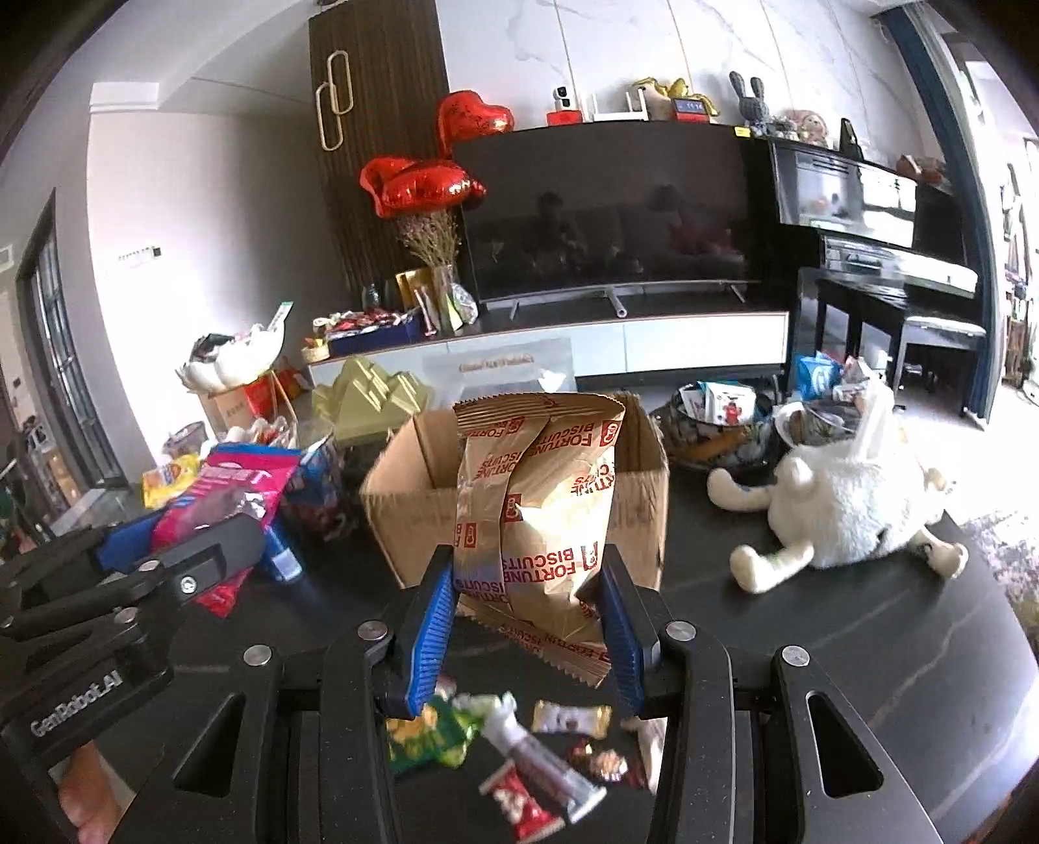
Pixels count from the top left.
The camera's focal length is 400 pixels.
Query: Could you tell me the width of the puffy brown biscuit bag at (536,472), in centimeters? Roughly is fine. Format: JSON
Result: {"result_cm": 4}
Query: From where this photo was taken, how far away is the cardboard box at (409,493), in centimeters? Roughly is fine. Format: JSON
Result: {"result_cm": 28}
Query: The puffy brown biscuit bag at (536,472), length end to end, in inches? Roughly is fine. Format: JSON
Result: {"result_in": 3}
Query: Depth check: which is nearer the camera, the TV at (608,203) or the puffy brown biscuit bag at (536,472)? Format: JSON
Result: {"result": "puffy brown biscuit bag"}
